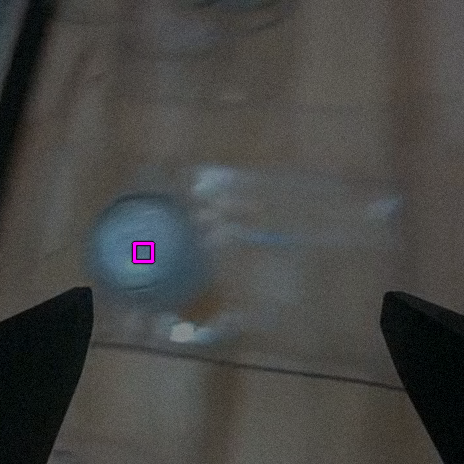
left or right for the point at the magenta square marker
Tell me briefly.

Easy: left.

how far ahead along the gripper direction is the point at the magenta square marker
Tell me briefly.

9.0 cm forward.

